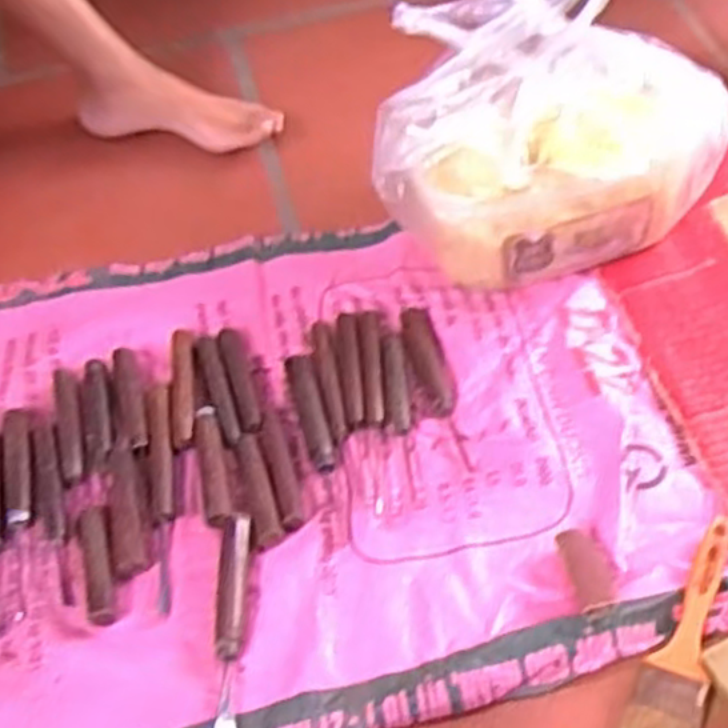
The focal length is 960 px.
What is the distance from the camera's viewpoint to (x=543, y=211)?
0.800 meters

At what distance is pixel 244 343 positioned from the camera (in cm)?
84.9

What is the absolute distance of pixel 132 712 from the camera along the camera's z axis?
0.626 meters

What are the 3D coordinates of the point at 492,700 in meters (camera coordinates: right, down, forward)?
(0.084, 0.219, 0.603)

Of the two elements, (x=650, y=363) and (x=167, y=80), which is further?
(x=167, y=80)

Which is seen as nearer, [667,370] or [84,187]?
[667,370]

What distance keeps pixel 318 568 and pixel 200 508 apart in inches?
4.19

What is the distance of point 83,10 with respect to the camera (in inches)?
40.60

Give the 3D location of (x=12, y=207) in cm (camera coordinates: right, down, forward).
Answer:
(-31.7, -13.9, 93.7)

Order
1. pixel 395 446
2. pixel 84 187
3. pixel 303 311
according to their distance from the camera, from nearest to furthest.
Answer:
pixel 395 446
pixel 303 311
pixel 84 187

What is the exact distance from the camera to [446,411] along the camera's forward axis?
77.1cm

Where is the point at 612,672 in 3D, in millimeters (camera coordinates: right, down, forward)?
(163, 203, 604)

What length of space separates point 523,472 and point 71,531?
0.340 m

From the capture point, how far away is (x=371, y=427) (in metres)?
0.768

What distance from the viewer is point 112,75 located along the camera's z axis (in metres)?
1.037

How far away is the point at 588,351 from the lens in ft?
2.581

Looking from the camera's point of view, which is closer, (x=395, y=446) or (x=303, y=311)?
(x=395, y=446)

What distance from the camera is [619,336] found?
0.797 m

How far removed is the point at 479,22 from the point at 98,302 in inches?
16.93

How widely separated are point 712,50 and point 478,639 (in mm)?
779

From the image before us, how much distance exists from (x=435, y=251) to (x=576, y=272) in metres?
0.129

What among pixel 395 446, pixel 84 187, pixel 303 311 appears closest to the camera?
pixel 395 446

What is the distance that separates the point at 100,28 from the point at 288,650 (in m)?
0.686
